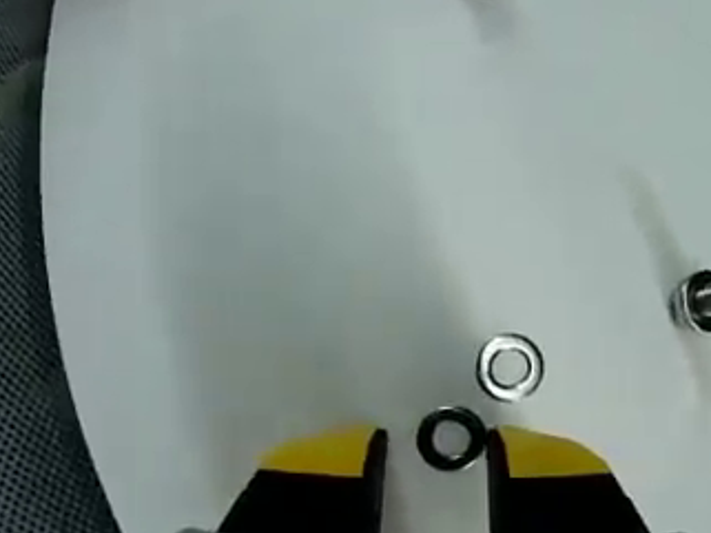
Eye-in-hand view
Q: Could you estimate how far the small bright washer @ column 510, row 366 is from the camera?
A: Around 12.7 centimeters.
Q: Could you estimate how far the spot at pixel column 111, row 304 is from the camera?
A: Around 14.7 centimeters.
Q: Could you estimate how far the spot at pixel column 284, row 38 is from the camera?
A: Around 15.8 centimeters.
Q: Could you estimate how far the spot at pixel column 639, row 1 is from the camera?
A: Around 14.3 centimeters.
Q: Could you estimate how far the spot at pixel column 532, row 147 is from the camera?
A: Around 13.8 centimeters.
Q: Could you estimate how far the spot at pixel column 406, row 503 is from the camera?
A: Around 12.4 centimeters.
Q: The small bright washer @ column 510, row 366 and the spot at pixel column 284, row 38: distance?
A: Estimated: 13.7 centimeters.
